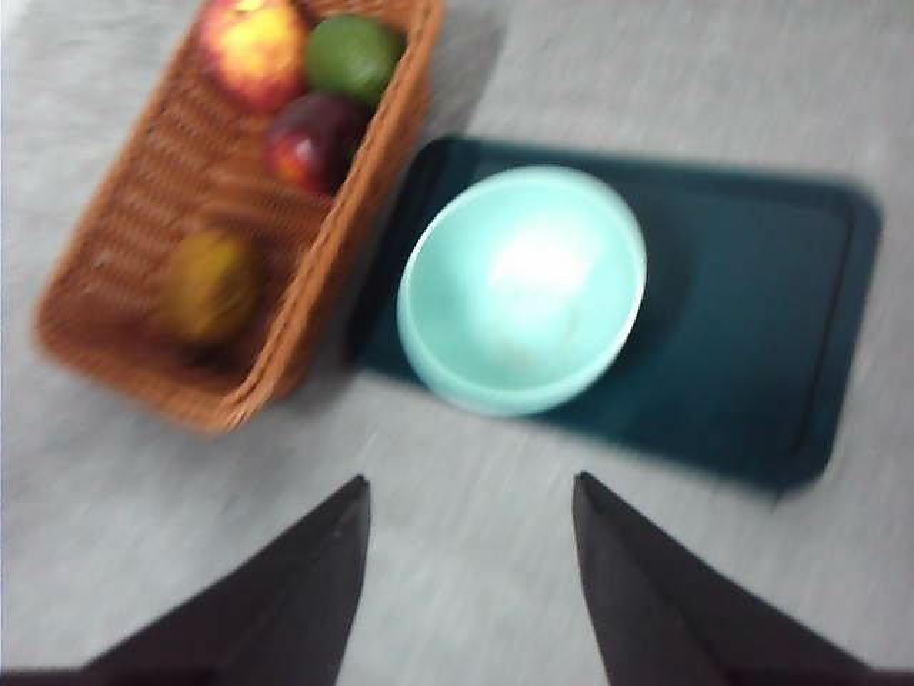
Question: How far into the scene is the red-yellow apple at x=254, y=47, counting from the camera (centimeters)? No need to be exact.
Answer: Maybe 41 centimeters.

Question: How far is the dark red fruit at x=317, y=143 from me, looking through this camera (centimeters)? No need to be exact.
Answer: It's about 38 centimeters away.

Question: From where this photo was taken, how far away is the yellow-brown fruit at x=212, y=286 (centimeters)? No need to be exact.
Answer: Close to 38 centimeters.

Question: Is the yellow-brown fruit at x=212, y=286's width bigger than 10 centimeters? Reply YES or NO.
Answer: NO.

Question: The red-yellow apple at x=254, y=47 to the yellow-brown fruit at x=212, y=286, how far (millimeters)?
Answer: They're about 160 millimeters apart.

